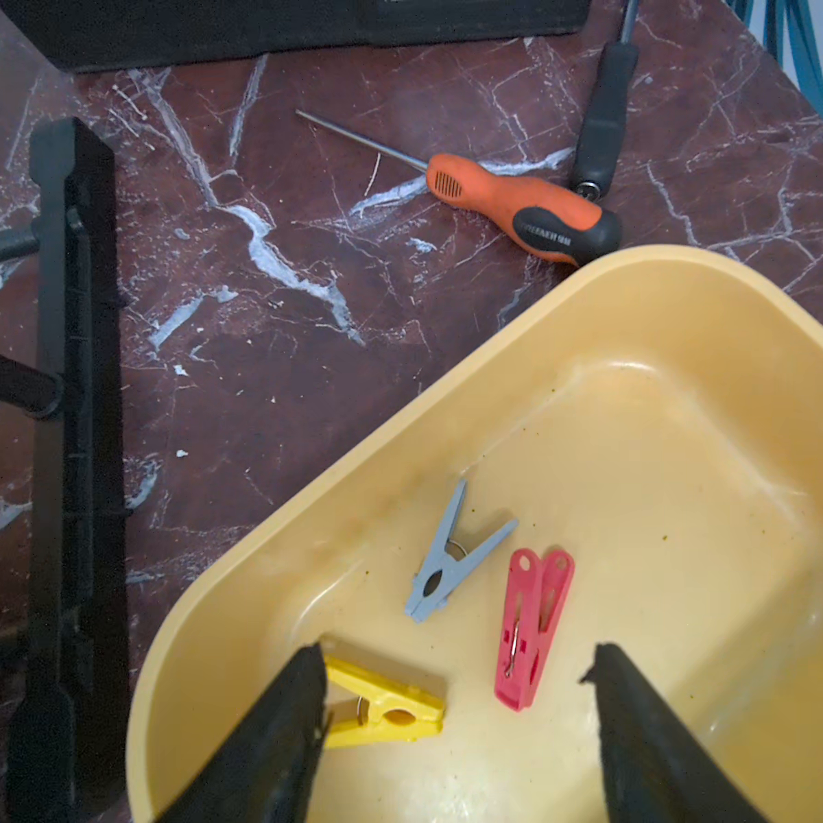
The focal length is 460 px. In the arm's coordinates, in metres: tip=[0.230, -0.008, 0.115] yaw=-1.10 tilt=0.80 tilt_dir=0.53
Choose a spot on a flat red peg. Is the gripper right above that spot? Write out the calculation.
Flat red peg: at (529, 628)
Spot straight below the gripper: (473, 624)
Error right in the picture ≈ 0.021 m
Error up in the picture ≈ -0.001 m
Picture right, in the arm's axes = (cos(yaw), sin(yaw)) = (cos(-1.10), sin(-1.10)) = (0.454, -0.891)
Picture up, in the arm's axes = (-sin(yaw), cos(yaw)) = (0.891, 0.454)
Move = error right · picture right + error up · picture up = 0.021 · (0.454, -0.891) + (-0.001) · (0.891, 0.454) = (0.009, -0.019) m
New position = tip + move = (0.230, -0.008) + (0.009, -0.019) = (0.239, -0.027) m
Length of the move = √(0.009² + (-0.019)²) = 0.021 m
Lined up (within 0.02 m)? 0.021 ≥ 0.02, so no
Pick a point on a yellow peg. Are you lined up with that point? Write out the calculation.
Yellow peg: at (385, 702)
Spot straight below the gripper: (473, 624)
Error right in the picture ≈ -0.033 m
Error up in the picture ≈ -0.026 m
Picture right, in the arm's axes = (cos(yaw), sin(yaw)) = (cos(-1.10), sin(-1.10)) = (0.454, -0.891)
Picture up, in the arm's axes = (-sin(yaw), cos(yaw)) = (0.891, 0.454)
Move = error right · picture right + error up · picture up = -0.033 · (0.454, -0.891) + (-0.026) · (0.891, 0.454) = (-0.038, 0.018) m
New position = tip + move = (0.230, -0.008) + (-0.038, 0.018) = (0.192, 0.010) m
Length of the move = √((-0.038)² + 0.018²) = 0.042 m
Lined up (within 0.02 m)? 0.042 ≥ 0.02, so no
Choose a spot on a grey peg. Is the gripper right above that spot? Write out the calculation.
Grey peg: at (454, 551)
Spot straight below the gripper: (473, 624)
Error right in the picture ≈ -0.008 m
Error up in the picture ≈ 0.026 m
Picture right, in the arm's axes = (cos(yaw), sin(yaw)) = (cos(-1.10), sin(-1.10)) = (0.454, -0.891)
Picture up, in the arm's axes = (-sin(yaw), cos(yaw)) = (0.891, 0.454)
Move = error right · picture right + error up · picture up = -0.008 · (0.454, -0.891) + 0.026 · (0.891, 0.454) = (0.020, 0.019) m
New position = tip + move = (0.230, -0.008) + (0.020, 0.019) = (0.250, 0.011) m
Length of the move = √(0.020² + 0.019²) = 0.028 m
Lined up (within 0.02 m)? 0.028 ≥ 0.02, so no
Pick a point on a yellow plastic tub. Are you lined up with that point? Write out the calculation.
Yellow plastic tub: at (698, 298)
Spot straight below the gripper: (473, 624)
Error right in the picture ≈ 0.085 m
Error up in the picture ≈ 0.108 m
Picture right, in the arm's axes = (cos(yaw), sin(yaw)) = (cos(-1.10), sin(-1.10)) = (0.454, -0.891)
Picture up, in the arm's axes = (-sin(yaw), cos(yaw)) = (0.891, 0.454)
Move = error right · picture right + error up · picture up = 0.085 · (0.454, -0.891) + 0.108 · (0.891, 0.454) = (0.135, -0.027) m
New position = tip + move = (0.230, -0.008) + (0.135, -0.027) = (0.365, -0.035) m
Length of the move = √(0.135² + (-0.027)²) = 0.138 m
Lined up (within 0.02 m)? 0.138 ≥ 0.02, so no
